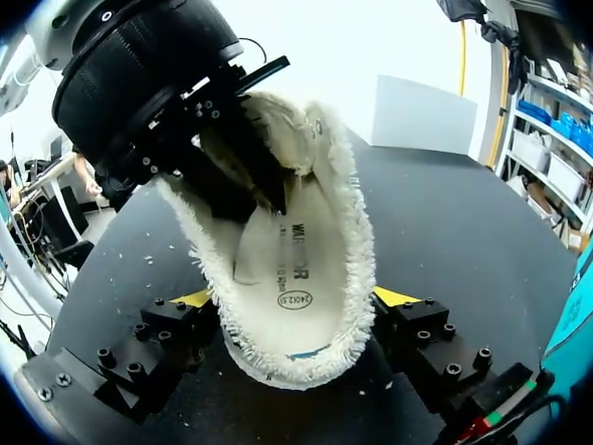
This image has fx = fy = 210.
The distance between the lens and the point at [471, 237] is 0.163 m.
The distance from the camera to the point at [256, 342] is 0.079 m.
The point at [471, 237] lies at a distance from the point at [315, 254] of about 0.174 m.
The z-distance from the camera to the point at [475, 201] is 0.216 m.
